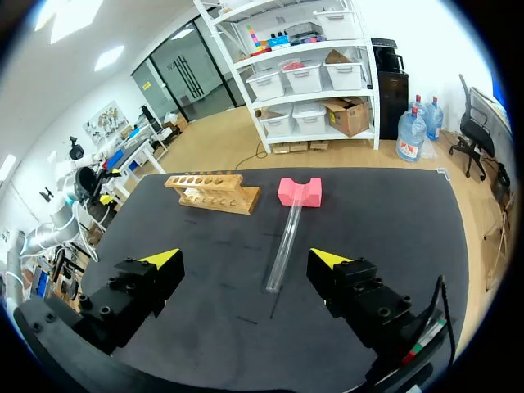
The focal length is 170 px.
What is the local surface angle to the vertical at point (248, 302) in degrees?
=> 90°
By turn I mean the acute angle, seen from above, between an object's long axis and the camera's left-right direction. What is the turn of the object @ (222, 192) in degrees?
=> 16°
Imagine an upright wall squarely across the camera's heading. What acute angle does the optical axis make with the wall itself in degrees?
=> 44°
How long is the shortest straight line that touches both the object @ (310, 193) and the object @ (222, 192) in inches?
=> 2.2 inches
